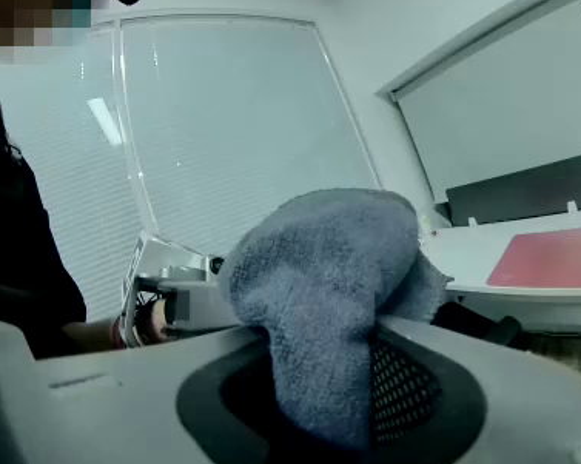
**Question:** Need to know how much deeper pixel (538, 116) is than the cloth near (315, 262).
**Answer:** About 534 mm.

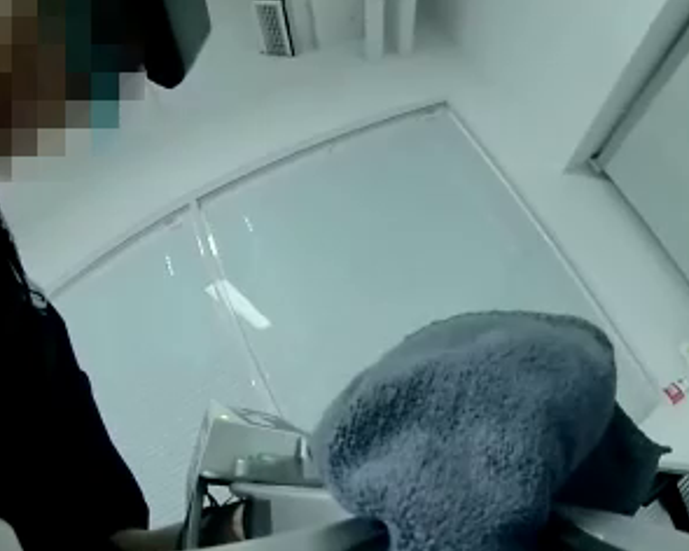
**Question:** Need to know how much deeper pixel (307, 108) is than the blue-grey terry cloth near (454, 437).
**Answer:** About 1553 mm.

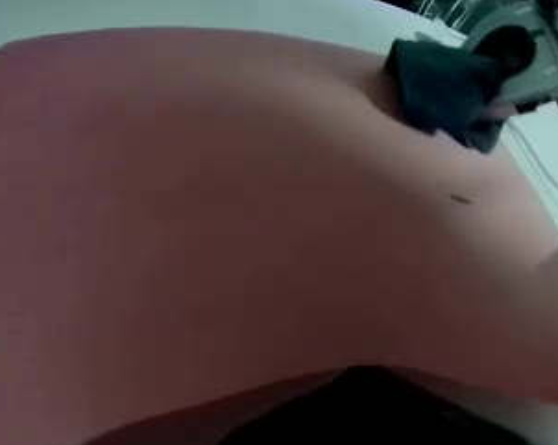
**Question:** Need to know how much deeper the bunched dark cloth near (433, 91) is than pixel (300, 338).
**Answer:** About 61 mm.

